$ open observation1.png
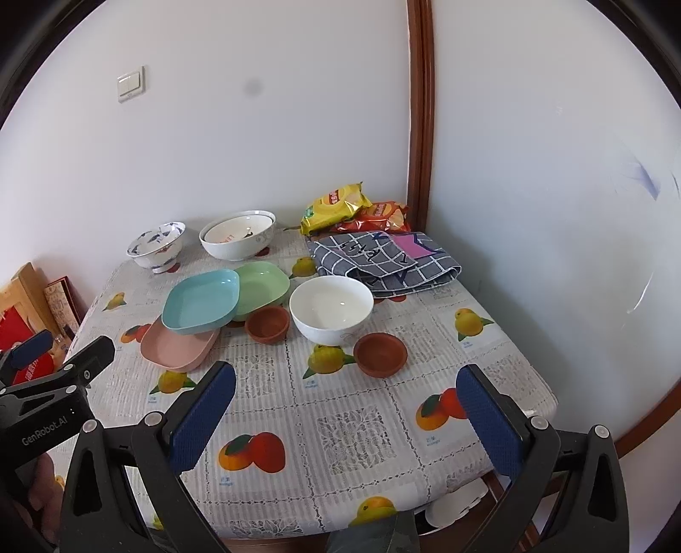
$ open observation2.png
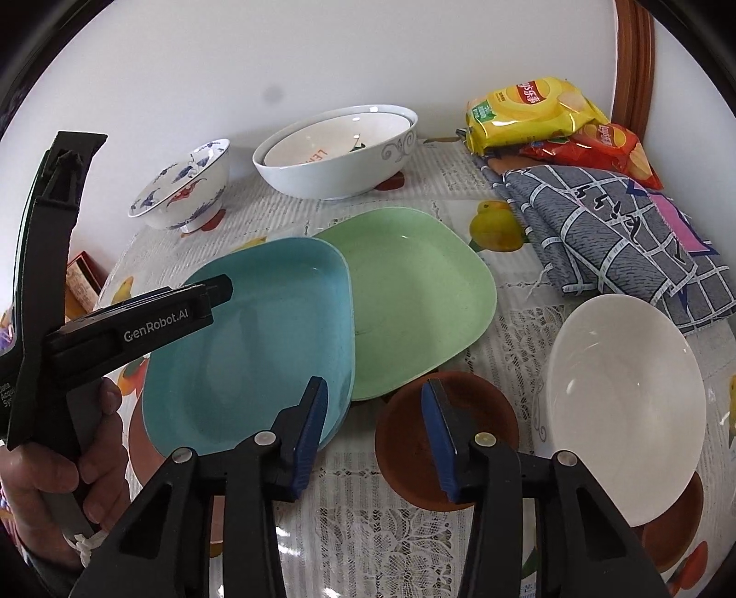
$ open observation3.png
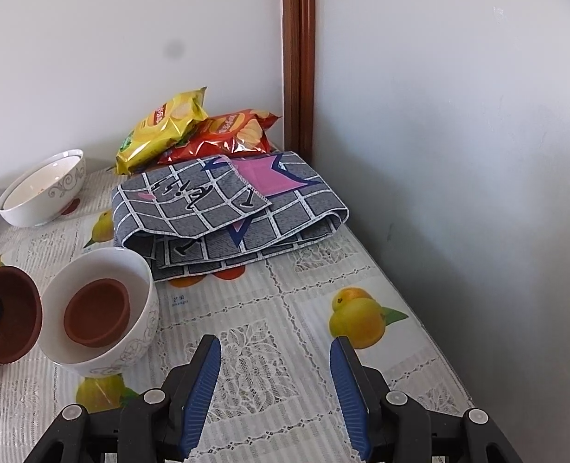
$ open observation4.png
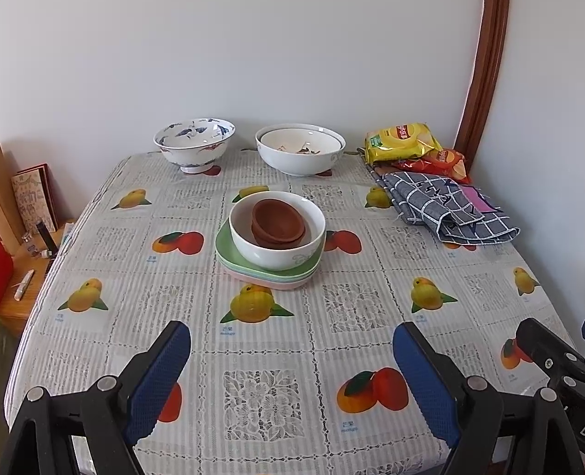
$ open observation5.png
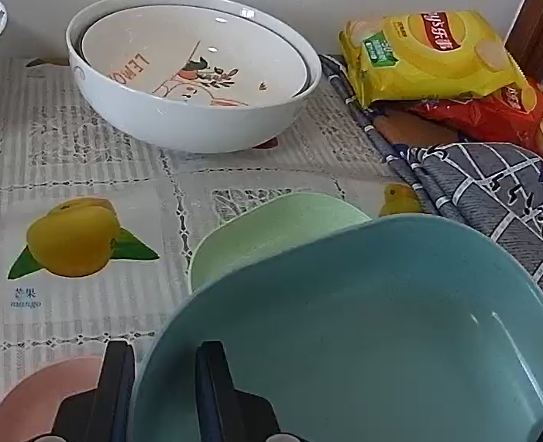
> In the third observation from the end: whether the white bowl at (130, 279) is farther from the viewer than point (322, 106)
No
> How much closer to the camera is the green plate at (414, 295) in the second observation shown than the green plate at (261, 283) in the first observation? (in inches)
11.8 inches
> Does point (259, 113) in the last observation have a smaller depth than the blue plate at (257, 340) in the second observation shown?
No
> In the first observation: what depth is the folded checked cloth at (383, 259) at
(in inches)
Roughly 20.5 inches
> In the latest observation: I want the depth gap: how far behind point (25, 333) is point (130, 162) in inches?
Roughly 4.2 inches
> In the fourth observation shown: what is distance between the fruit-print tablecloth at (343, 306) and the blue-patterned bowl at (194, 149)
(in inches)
Roughly 15.3 inches
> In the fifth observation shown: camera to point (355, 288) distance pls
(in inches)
Roughly 6.4 inches
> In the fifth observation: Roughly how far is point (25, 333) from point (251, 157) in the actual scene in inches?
Roughly 8.4 inches
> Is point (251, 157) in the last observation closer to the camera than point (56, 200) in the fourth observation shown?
Yes
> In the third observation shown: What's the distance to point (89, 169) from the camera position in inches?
Roughly 19.8 inches
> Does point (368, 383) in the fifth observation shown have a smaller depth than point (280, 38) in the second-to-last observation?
Yes
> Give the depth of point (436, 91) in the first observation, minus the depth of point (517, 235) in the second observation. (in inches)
12.8 inches
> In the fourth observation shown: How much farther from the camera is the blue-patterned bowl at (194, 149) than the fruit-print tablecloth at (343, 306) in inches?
Roughly 6.0 inches
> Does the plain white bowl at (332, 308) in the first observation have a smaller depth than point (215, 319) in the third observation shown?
No
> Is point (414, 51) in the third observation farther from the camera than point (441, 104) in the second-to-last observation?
No
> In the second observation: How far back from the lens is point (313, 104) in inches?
Roughly 13.1 inches
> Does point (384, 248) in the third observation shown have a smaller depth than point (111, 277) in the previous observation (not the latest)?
No
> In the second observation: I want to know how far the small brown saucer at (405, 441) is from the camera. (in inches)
Roughly 5.4 inches
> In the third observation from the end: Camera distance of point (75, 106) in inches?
Roughly 16.6 inches
